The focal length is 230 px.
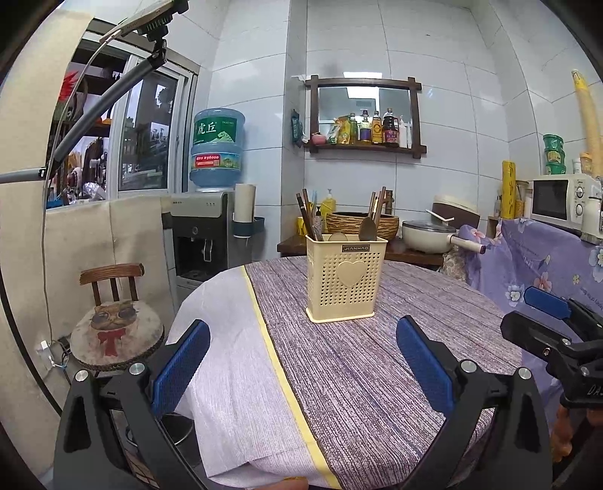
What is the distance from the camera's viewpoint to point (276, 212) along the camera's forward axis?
114.4 cm

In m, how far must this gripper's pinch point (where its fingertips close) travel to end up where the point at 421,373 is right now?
0.07

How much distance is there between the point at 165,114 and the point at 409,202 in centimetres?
151.0

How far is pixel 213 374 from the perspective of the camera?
0.27 m

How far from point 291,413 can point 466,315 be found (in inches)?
16.99

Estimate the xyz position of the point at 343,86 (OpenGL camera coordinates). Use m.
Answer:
(0.271, 1.109, -1.235)

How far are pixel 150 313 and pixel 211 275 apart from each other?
472 millimetres

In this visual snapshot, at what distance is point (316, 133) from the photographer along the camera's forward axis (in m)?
1.30

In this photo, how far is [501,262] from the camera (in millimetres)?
803

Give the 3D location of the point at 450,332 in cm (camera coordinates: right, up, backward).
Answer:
(28.3, -15.1, -35.9)

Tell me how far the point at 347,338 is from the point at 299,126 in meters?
1.14

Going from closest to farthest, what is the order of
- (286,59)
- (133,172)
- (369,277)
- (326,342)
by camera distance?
(326,342), (369,277), (133,172), (286,59)

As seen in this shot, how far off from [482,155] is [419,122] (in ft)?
1.62

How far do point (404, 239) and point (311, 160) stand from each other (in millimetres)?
793

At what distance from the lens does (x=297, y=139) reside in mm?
1144

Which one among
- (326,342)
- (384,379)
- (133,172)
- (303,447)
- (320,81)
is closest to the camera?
(303,447)

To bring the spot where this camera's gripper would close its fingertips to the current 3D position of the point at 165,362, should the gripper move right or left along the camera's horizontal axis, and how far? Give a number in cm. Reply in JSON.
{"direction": "left", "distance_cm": 5.1}

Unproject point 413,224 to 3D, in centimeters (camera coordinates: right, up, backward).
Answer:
(51.7, 13.6, -98.7)

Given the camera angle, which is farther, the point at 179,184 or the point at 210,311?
the point at 179,184

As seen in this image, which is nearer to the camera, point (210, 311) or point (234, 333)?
point (234, 333)

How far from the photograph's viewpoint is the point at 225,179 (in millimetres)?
1001

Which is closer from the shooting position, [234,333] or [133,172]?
[234,333]

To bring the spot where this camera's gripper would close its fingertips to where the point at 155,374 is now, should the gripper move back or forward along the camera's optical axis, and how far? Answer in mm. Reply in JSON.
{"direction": "back", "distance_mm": 69}

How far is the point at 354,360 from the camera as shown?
1.014 feet

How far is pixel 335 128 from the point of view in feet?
4.12

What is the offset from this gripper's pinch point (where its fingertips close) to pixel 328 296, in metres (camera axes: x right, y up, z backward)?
(0.047, -0.042, -0.277)

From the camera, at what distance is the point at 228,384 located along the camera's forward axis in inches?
9.87
